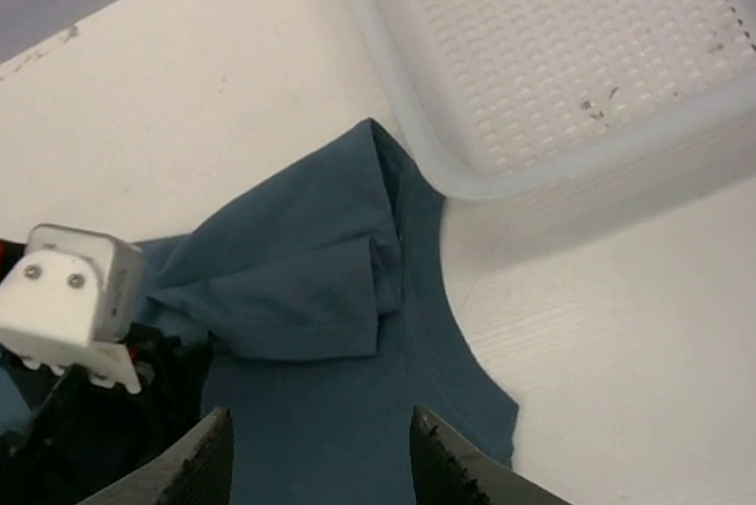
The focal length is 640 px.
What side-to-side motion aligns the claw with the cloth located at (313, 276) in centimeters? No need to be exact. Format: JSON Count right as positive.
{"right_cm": -1}
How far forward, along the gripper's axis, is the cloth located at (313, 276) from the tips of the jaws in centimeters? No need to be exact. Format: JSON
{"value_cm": 21}
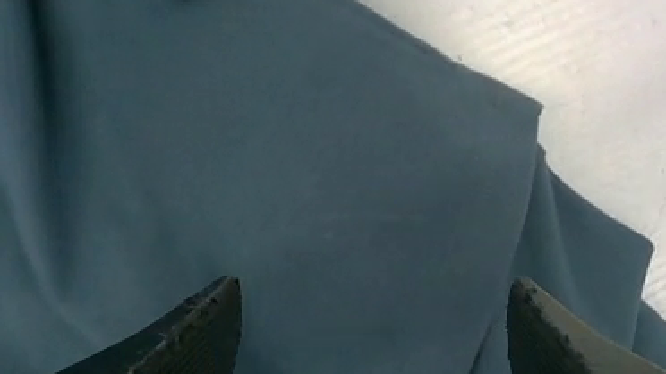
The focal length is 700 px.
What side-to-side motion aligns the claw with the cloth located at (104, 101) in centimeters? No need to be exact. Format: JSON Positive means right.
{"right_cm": -10}
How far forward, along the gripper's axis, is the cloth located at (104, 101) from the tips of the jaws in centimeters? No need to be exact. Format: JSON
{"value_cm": 11}
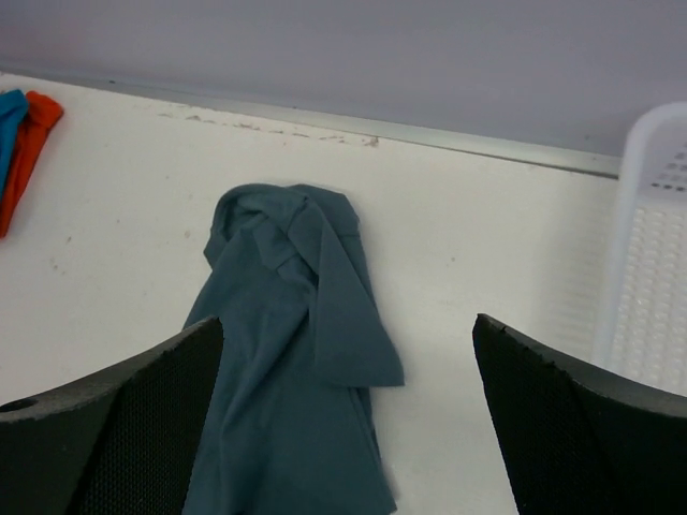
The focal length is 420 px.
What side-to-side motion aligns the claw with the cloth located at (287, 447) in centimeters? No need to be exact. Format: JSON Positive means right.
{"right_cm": -6}
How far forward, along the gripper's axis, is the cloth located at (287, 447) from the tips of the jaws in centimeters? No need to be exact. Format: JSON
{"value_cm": 4}
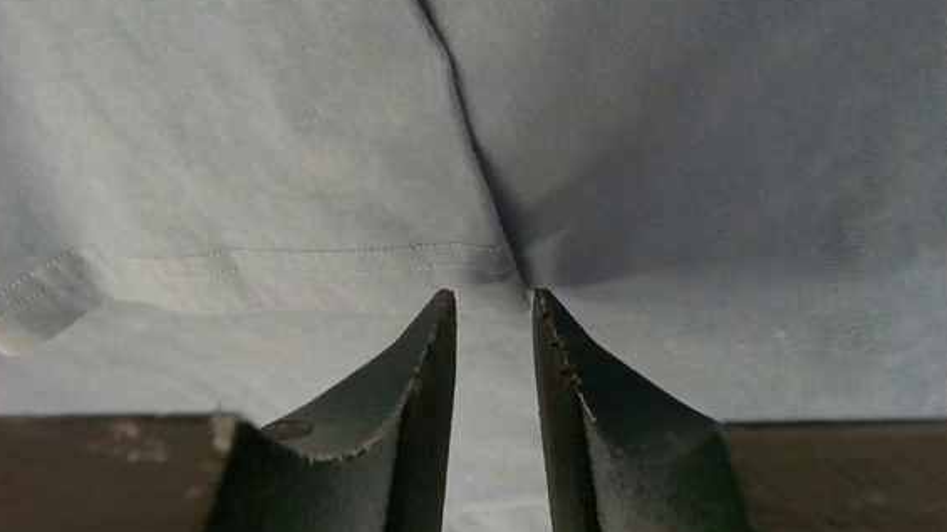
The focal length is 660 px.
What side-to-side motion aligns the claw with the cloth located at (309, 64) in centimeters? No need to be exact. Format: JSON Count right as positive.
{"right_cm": -4}
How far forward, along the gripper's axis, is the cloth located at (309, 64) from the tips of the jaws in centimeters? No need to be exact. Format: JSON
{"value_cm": 3}
